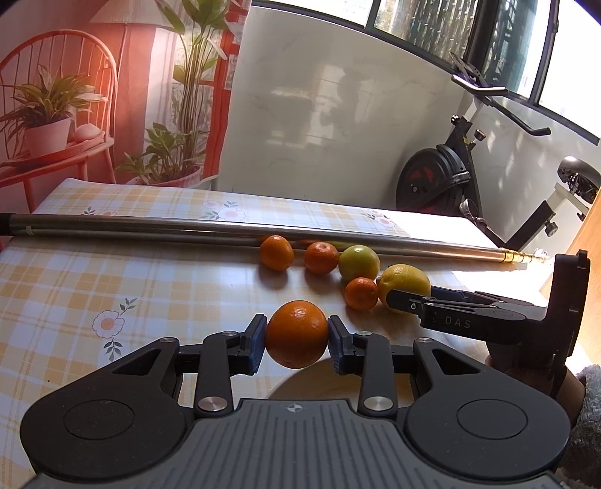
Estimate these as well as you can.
[request] For this photo, is the smaller orange at 361,291 or the exercise bike at 437,180 closer to the camera?
[reply] The nearer one is the smaller orange.
[request] camera to the long metal pole at 159,230 distance pls
Give it in centimetres.
[reply] It's 29.4 cm away.
[request] How wide do my fingers need to spread to hold the smaller orange at 361,291? Give it in centimetres.
[reply] 3.6 cm or so.
[request] Roughly how far is the smaller orange at 361,291 from the yellow-green fruit at 357,260 in the actual scene? Give it in centimetres.
[reply] Best guess: 3.9 cm.
